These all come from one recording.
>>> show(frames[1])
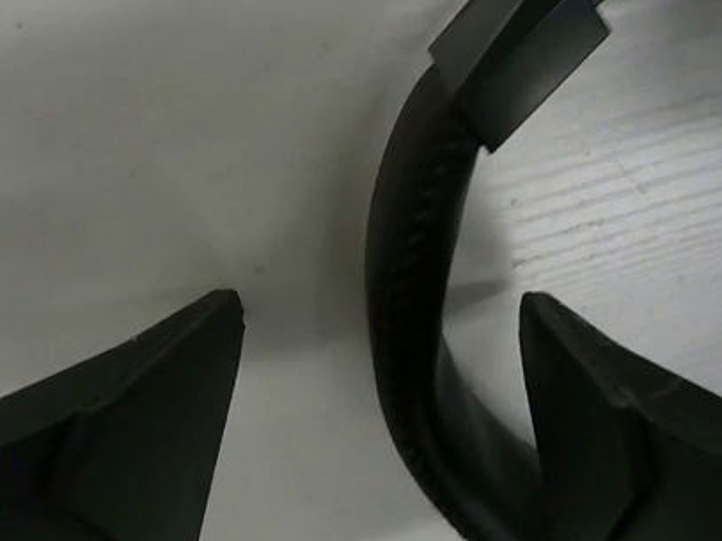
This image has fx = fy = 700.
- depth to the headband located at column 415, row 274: 4.5 inches
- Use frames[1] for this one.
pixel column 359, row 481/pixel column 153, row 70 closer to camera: pixel column 153, row 70
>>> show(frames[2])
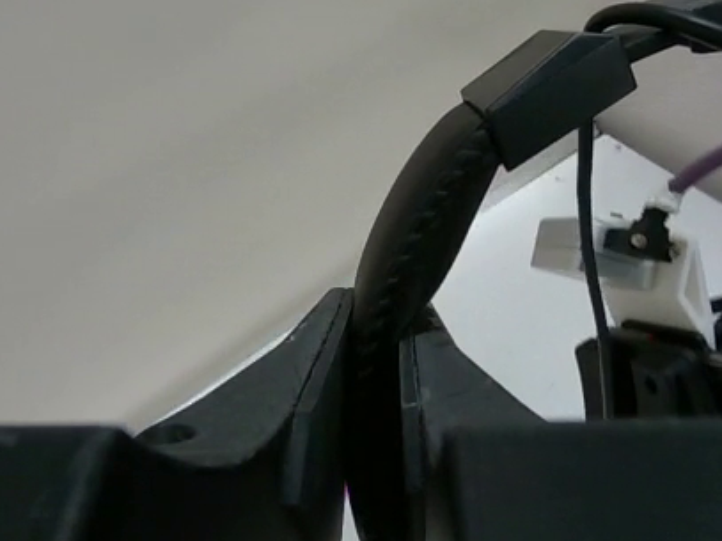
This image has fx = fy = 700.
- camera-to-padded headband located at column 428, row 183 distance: 4.7 inches
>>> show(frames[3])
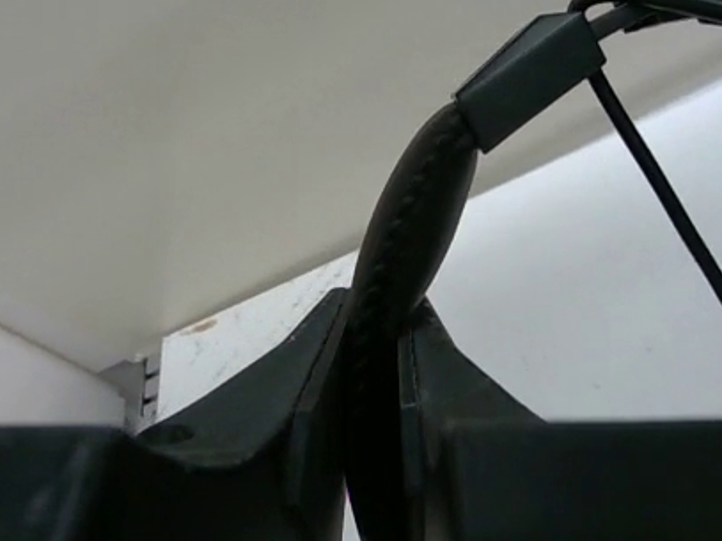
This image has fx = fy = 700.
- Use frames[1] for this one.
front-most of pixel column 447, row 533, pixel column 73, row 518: pixel column 73, row 518
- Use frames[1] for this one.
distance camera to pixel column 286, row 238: 5.9 inches
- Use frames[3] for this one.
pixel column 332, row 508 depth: 4.2 inches
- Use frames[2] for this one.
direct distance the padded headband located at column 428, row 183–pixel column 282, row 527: 2.8 inches
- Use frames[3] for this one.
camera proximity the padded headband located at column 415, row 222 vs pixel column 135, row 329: the padded headband located at column 415, row 222
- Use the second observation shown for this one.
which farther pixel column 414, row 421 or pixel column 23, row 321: pixel column 23, row 321
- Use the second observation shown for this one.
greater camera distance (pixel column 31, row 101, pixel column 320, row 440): pixel column 31, row 101
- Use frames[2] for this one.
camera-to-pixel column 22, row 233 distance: 22.6 inches
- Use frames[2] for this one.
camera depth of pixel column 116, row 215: 24.1 inches
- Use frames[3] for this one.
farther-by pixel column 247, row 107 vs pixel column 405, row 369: 17.2 inches
